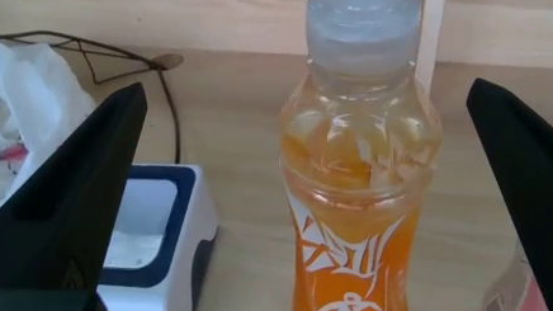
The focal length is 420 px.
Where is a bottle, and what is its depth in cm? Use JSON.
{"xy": [362, 131], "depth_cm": 14.8}
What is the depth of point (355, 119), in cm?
14.7
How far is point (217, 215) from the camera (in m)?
0.362
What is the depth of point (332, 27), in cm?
12.7
